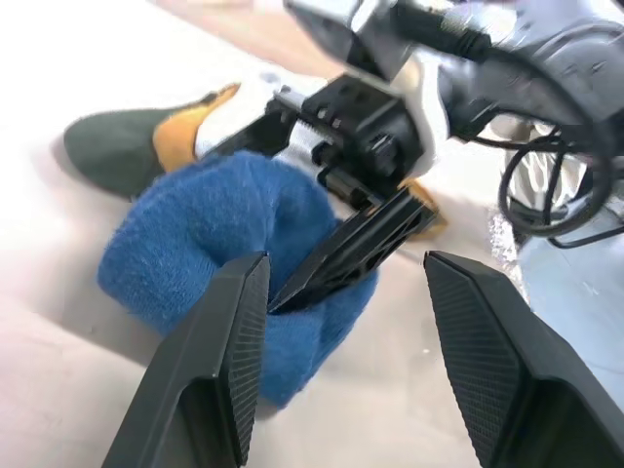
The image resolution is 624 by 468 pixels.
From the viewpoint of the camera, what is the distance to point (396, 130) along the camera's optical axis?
167mm

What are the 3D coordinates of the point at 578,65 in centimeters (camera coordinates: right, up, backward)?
(12.6, 8.1, -17.9)

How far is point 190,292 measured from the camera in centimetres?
12.2

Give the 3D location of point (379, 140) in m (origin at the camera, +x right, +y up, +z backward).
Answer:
(0.029, 0.041, -0.164)

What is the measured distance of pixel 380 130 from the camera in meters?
0.16

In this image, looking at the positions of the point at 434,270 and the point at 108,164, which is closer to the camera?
the point at 434,270

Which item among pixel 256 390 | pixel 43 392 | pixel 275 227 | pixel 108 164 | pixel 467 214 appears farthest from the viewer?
pixel 467 214

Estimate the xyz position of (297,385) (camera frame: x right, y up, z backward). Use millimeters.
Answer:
(-5, -50, -128)

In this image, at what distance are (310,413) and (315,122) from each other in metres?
0.12

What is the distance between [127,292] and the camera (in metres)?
0.12

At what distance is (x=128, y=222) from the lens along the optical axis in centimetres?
12.2

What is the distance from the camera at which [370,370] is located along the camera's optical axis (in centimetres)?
15.6

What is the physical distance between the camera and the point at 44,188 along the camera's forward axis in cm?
17.3

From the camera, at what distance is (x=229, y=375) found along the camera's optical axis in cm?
6.3

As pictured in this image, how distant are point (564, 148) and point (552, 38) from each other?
61 mm

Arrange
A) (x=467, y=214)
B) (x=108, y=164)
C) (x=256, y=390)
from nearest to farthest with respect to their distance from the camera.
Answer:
(x=256, y=390)
(x=108, y=164)
(x=467, y=214)

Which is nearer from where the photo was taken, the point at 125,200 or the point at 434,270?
the point at 434,270

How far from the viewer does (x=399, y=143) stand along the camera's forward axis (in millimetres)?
170

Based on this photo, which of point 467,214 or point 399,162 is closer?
point 399,162

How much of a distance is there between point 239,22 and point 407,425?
44.4 cm

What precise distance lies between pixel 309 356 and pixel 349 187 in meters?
0.09

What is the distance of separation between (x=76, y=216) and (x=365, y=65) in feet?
0.47
